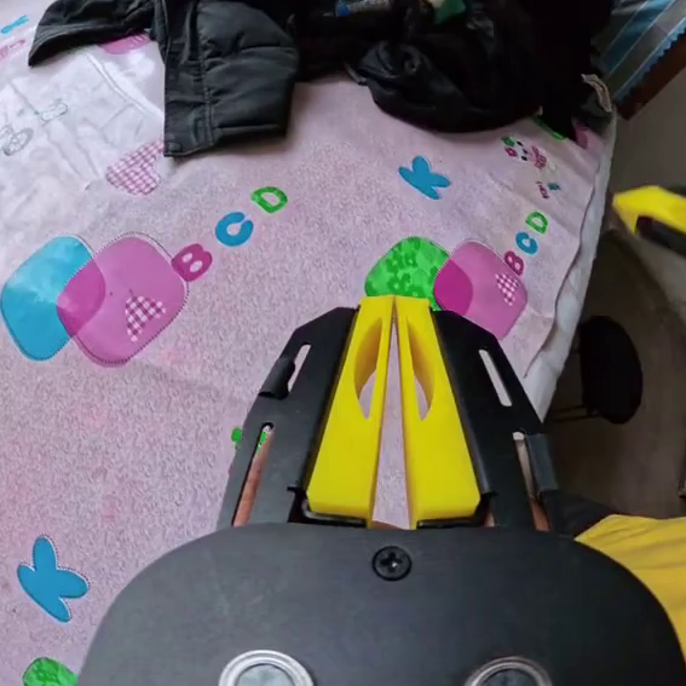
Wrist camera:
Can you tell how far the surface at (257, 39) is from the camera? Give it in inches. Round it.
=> Approx. 17 in.
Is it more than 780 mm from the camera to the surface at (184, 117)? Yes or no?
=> No.
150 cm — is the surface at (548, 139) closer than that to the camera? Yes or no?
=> Yes.
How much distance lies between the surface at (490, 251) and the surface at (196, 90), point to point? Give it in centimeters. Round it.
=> Approx. 56 cm.
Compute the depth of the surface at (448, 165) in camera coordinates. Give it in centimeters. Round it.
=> Approx. 55 cm.
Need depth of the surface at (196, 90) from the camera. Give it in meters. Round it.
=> Approx. 0.43 m.
